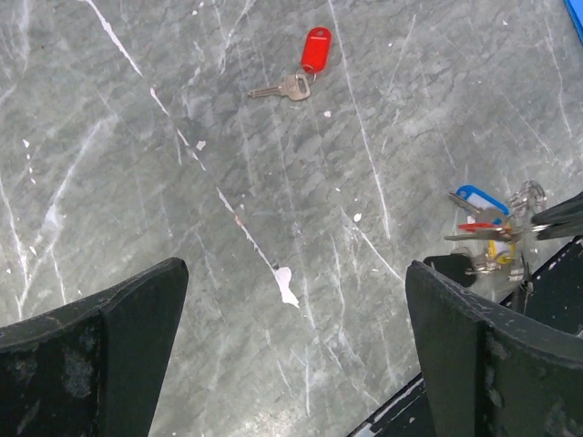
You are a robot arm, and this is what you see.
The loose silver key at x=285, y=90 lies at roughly 0.342 meters from the camera.
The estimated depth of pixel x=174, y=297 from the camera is 0.139 meters.
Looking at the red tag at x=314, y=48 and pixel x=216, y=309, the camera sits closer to pixel x=216, y=309.
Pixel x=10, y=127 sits 0.307 meters from the camera.
